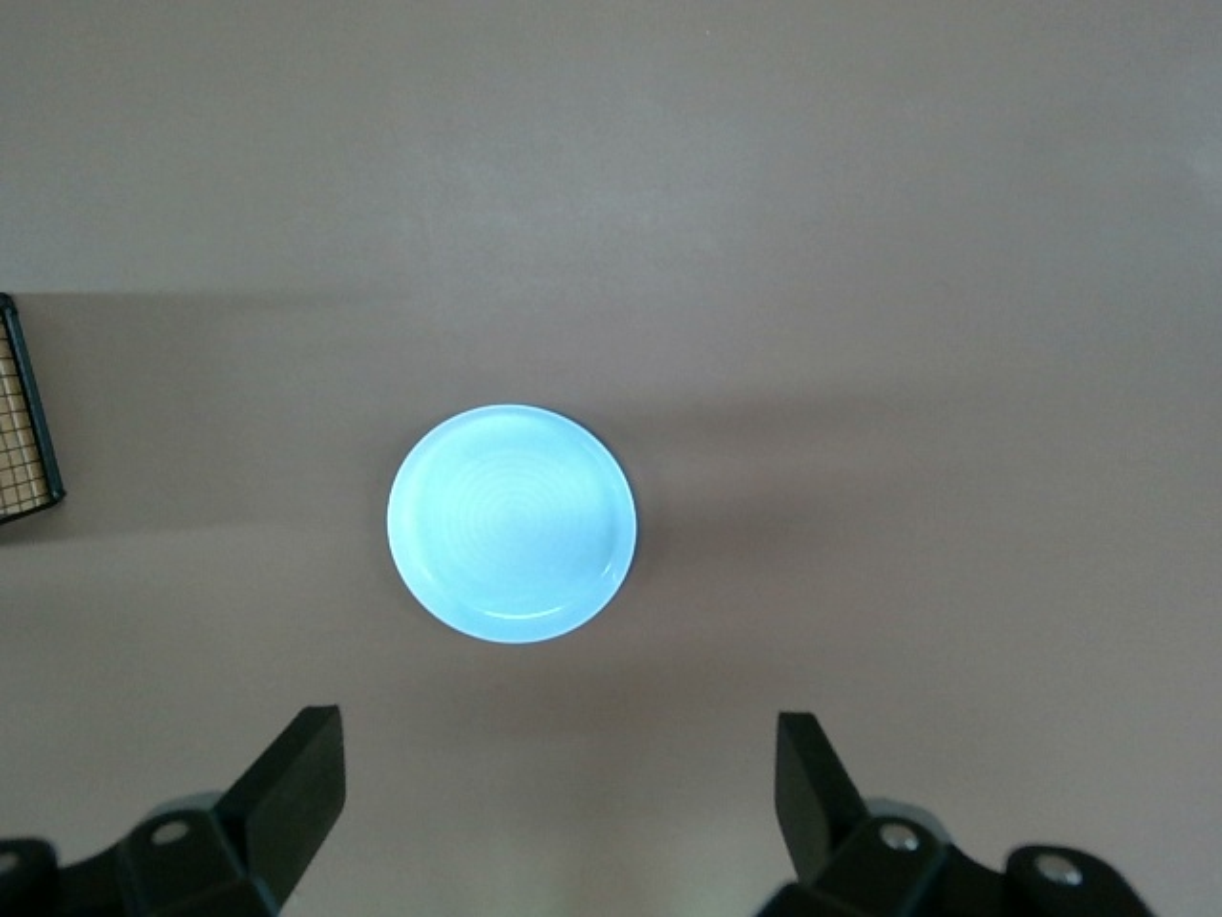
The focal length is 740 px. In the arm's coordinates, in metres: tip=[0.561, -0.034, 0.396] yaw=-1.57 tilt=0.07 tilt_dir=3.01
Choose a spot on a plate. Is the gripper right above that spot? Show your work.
Plate: pixel (510, 511)
Spot straight below the gripper: (600, 446)
Gap right in the image ≈ -0.068 m
Gap up in the image ≈ -0.050 m
Image right, in the arm's axes = (cos(yaw), sin(yaw)) = (cos(-1.57), sin(-1.57)) = (0.001, -1.000)
Image up, in the arm's axes = (-sin(yaw), cos(yaw)) = (1.000, 0.001)
Move = gap right · image right + gap up · image up = -0.068 · (0.001, -1.000) + (-0.050) · (1.000, 0.001) = (-0.050, 0.068) m
Goal = tip + move = (0.561, -0.034) + (-0.050, 0.068) = (0.511, 0.034) m
Length of the move = √((-0.050)² + 0.068²) = 0.084 m
Lined up (within 0.02 m)? 0.084 ≥ 0.02, so no
